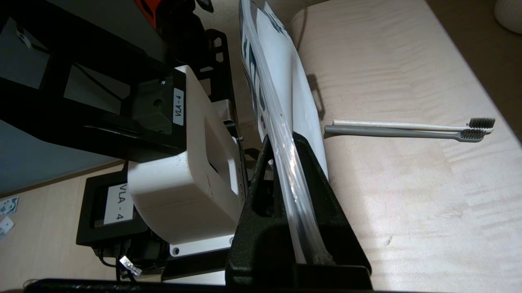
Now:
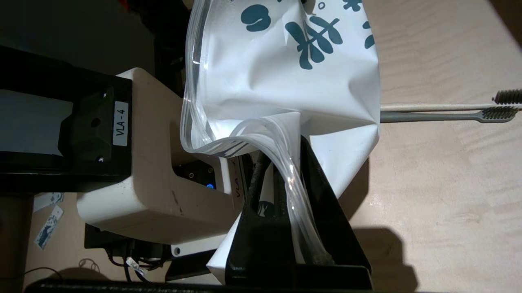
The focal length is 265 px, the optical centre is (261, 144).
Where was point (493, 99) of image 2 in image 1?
[467, 124]
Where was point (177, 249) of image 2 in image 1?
[175, 249]
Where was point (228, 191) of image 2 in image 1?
[236, 192]
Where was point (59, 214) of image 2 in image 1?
[9, 226]
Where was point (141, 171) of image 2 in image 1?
[191, 150]
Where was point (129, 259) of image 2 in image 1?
[123, 257]
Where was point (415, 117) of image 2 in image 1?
[409, 134]
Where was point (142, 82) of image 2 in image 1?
[191, 78]
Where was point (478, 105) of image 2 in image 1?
[457, 127]
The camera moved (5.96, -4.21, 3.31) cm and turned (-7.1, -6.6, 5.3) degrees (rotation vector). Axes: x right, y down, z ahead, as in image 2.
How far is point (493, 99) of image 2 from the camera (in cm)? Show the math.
Match in image 1: (467, 124)
Lens distortion: small
With the camera's turn undone = (467, 124) rotated by (7.1, 6.6, -5.3) degrees = (522, 63)
Parallax in y = 63 - 99 = -36 px
Pixels from centre = 63 - 144 = -81 px
Depth = (focal length * move down - pixels from centre * move ahead) / parallax = (265 * (-4.21) - (-81) * 3.31) / (-36) = (-1115.65 - (-268.11)) / (-36) = -847.54 / (-36) = 23.5 cm
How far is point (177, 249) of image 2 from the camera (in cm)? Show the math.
Match in image 1: (175, 249)
Lens distortion: small
With the camera's turn undone = (175, 249) rotated by (7.1, 6.6, -5.3) degrees = (218, 216)
Parallax in x = 218 - 177 = 41 px
Pixels from centre = 218 - 261 = -43 px
Depth = (focal length * move right - pixels from centre * move ahead) / parallax = (265 * 5.96 - (-43) * 3.31) / 41 = (1579.4 - (-142.33)) / 41 = 1721.73 / 41 = 42.0 cm
